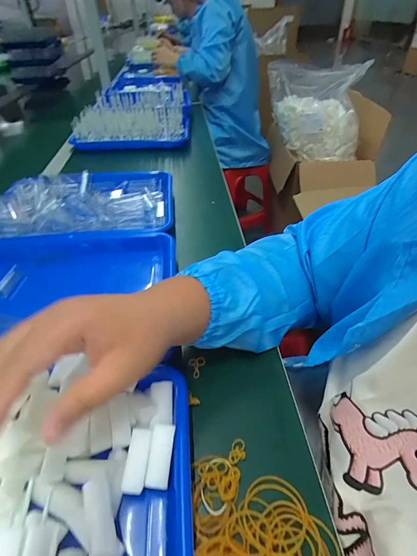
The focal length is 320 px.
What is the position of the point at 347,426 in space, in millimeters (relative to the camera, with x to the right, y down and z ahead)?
(102, 109, 232)

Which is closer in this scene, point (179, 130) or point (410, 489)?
point (410, 489)

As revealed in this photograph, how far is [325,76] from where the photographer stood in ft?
4.171

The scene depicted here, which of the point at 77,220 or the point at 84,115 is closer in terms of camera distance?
the point at 77,220

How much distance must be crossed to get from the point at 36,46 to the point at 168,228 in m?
1.432

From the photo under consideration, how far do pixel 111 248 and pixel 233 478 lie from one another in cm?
36.8

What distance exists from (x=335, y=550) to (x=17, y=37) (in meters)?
1.956

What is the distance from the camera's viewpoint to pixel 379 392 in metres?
0.217

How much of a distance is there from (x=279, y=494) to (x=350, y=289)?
193mm

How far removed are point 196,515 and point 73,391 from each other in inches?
5.48

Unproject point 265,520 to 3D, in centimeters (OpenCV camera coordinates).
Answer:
(4.4, 18.6, 24.2)

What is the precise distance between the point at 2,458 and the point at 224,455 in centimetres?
17.5

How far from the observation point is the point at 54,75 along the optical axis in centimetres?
157.1

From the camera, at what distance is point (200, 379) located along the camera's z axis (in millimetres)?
340

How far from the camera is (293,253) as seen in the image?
37.7cm

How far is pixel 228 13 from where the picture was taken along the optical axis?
1.100 meters

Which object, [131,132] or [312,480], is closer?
[312,480]

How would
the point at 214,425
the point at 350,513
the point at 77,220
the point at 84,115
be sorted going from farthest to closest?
the point at 84,115 > the point at 77,220 > the point at 214,425 > the point at 350,513

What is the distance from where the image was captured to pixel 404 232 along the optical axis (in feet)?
0.753

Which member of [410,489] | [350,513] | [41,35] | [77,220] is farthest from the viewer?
[41,35]

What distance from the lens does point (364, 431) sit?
223 millimetres

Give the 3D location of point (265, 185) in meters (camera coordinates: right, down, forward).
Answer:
(0.307, -0.497, 1.697)

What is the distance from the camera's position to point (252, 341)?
332 millimetres
